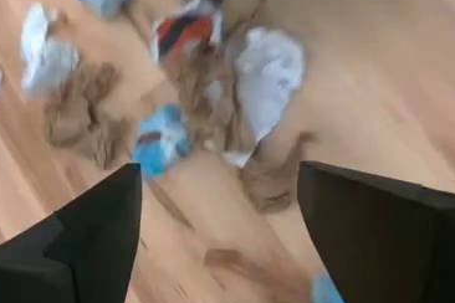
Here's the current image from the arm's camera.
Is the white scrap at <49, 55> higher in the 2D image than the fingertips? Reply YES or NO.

YES

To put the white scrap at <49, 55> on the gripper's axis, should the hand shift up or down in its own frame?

down

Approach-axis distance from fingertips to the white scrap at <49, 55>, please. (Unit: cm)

27.0

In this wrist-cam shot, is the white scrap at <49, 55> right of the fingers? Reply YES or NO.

NO

